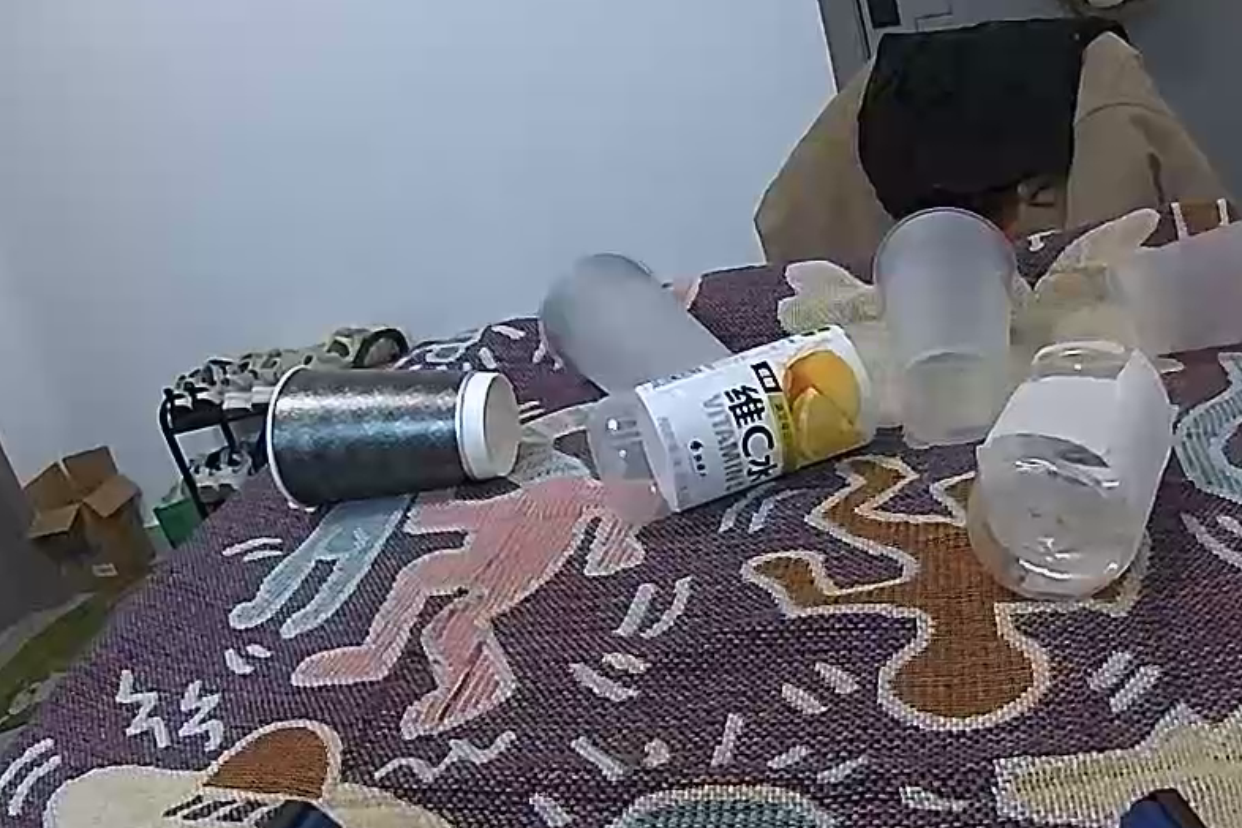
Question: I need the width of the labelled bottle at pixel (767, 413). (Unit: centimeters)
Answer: approximately 5.9 cm

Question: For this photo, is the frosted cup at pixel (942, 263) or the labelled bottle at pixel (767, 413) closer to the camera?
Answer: the labelled bottle

